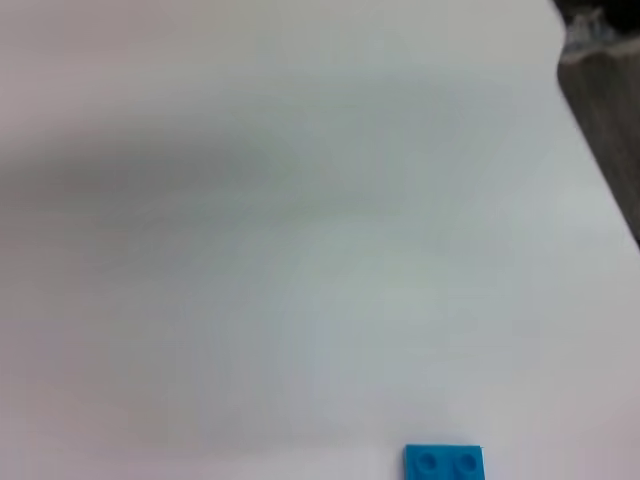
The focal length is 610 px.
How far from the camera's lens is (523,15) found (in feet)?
1.292

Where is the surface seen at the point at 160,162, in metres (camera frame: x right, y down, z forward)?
(-0.084, -0.045, 0.335)

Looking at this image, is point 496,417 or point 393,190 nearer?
point 496,417

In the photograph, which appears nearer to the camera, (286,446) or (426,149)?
(286,446)

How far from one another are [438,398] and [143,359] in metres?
0.134

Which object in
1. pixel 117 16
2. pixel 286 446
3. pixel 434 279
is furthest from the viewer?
pixel 117 16

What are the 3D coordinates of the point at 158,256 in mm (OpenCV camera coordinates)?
(-77, 6, 306)

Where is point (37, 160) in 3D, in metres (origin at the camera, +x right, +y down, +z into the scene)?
(-0.150, -0.045, 0.334)

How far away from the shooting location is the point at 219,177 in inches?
13.01

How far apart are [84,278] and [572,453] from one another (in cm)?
23.5

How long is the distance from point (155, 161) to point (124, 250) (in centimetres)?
5.7

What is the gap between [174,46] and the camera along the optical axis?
380 millimetres

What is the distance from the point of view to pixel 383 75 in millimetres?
371

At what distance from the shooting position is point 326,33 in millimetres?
388

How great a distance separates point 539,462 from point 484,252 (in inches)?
4.00

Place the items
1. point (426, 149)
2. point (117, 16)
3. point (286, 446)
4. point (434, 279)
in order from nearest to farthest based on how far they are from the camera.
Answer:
point (286, 446), point (434, 279), point (426, 149), point (117, 16)

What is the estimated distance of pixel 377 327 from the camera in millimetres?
288

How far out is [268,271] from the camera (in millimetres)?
302

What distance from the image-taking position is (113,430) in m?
0.262

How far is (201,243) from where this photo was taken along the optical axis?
12.19 inches

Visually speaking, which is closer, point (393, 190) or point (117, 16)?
point (393, 190)

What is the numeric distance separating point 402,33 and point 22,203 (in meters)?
0.246

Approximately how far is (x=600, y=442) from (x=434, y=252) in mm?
111
